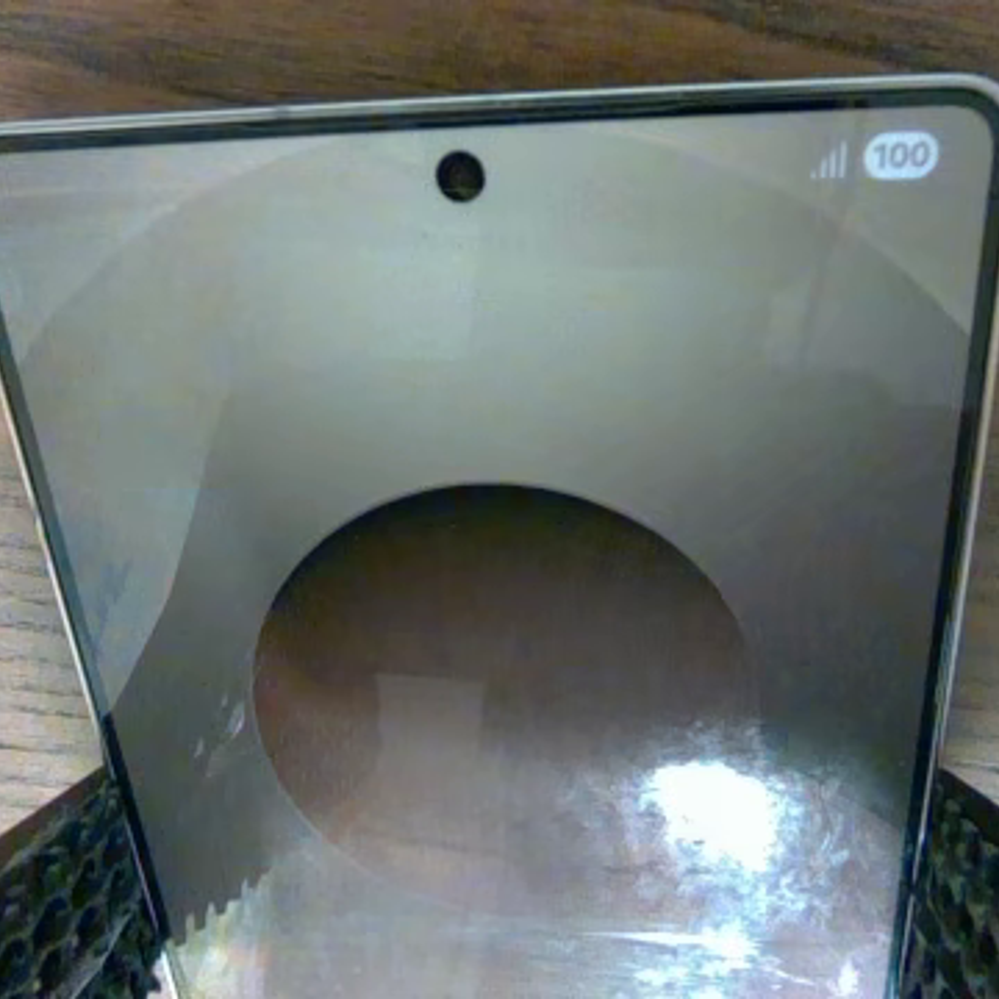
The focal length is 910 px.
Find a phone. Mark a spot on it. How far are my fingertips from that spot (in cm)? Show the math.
Where the fingertips would meet: pixel (542, 819), depth ≈ 9.5 cm
Phone: pixel (498, 376), depth ≈ 7.3 cm
Ahead = object depth − fingertip depth = 7.3 − 9.5 = -2.2 cm
Right of the fingertips ≈ -0.3 cm
Down from the fingertips ≈ -4.4 cm
Total distance = √(ahead² + right² + down²) = √((-2.2)² + (-0.3)² + (-4.4)²) = 4.9 cm
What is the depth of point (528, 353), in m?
0.072
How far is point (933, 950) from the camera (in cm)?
8.4
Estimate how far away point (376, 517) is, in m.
0.079
